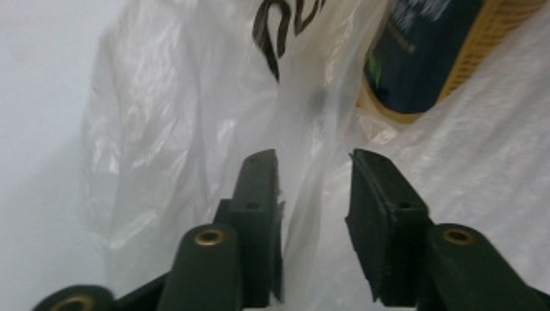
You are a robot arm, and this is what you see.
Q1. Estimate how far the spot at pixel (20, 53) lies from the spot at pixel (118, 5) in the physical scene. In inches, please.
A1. 2.7

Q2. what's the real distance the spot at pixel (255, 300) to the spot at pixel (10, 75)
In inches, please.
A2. 8.6

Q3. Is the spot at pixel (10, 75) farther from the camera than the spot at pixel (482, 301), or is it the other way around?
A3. spot at pixel (10, 75)

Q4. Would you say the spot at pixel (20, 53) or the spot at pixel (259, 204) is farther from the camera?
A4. spot at pixel (20, 53)

